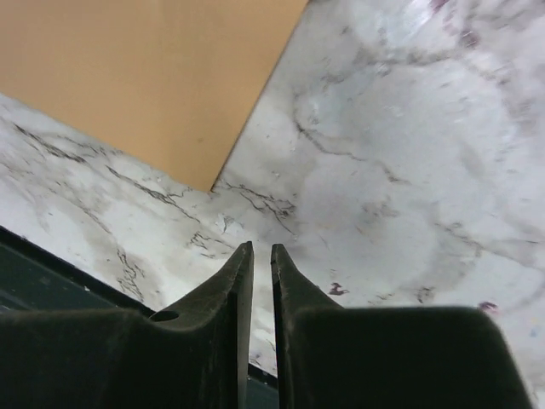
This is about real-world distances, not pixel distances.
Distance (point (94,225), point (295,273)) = 119 millimetres
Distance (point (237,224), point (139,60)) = 80 millimetres
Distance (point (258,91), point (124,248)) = 113 millimetres
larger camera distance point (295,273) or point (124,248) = Point (124,248)
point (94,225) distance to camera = 170 millimetres
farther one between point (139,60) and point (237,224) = Point (237,224)
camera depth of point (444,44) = 110 millimetres
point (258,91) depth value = 123 millimetres
